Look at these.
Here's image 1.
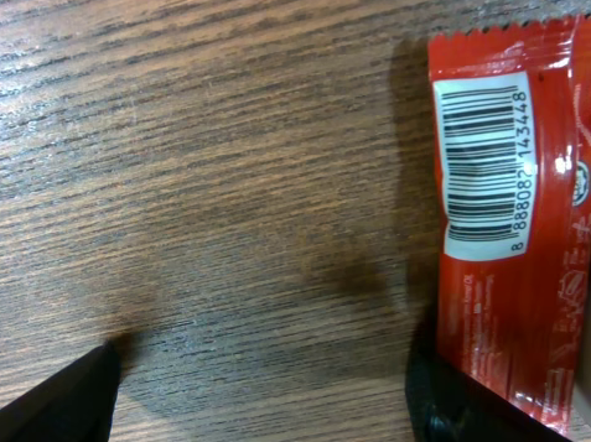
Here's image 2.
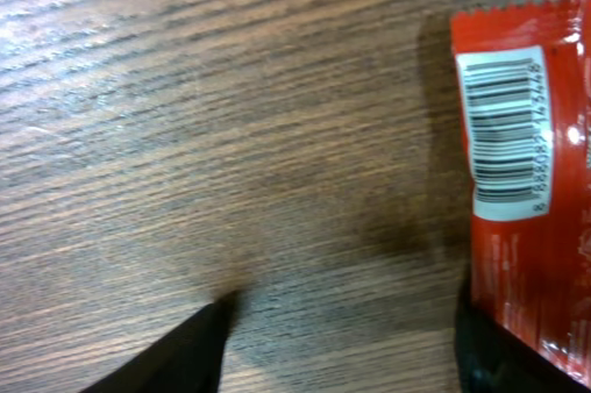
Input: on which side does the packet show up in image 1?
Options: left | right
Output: right
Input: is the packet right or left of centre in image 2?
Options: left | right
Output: right
